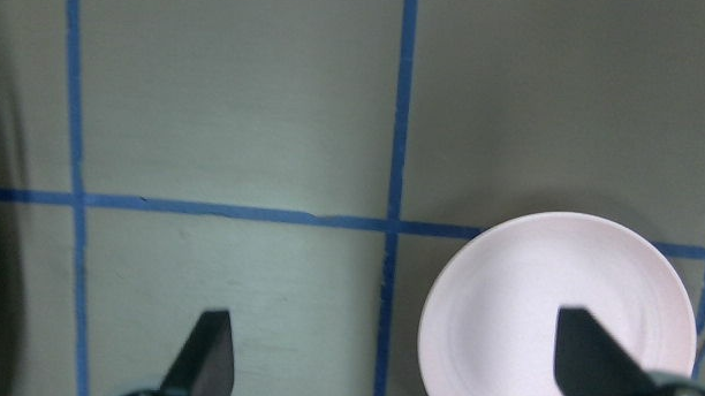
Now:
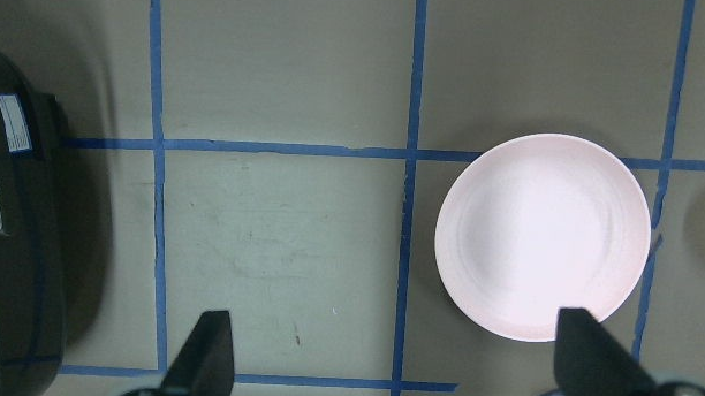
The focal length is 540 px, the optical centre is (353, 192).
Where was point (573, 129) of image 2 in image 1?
[596, 207]
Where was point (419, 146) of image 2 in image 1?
[403, 217]
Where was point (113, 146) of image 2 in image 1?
[23, 199]
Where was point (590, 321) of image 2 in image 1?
on the gripper
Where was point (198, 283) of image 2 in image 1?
[124, 372]
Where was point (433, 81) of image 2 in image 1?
[423, 137]
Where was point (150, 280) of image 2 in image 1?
[65, 365]
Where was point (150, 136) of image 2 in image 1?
[68, 189]
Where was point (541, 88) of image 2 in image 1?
[560, 150]
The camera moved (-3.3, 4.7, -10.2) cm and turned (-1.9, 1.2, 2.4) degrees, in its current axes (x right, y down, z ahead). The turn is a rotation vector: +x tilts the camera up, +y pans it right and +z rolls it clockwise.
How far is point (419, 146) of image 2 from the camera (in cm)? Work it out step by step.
In image 1: (403, 217)
Lens distortion: small
Without the rotation = (403, 217) rotated by (1.9, -1.2, -2.4) degrees = (392, 197)
Shift in y = 197 − 146 = 51 px
Pixels from centre = 197 − 192 = 5 px
Depth = (focal length × move down − pixels from centre × move ahead) / shift = (540 × 4.7 − 5 × (-10.2)) / 51 = (2538 − (-51)) / 51 = 2589 / 51 = 50.8 cm
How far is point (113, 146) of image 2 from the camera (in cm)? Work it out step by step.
In image 1: (23, 199)
Lens distortion: small
Without the rotation = (23, 199) rotated by (1.9, -1.2, -2.4) degrees = (8, 195)
Shift in x = 8 − 113 = -105 px
Pixels from centre = 8 − 353 = -345 px
Depth = (focal length × move right − pixels from centre × move ahead) / shift = (540 × (-3.3) − (-345) × (-10.2)) / (-105) = (-1782 − 3519) / (-105) = -5301 / (-105) = 50.5 cm
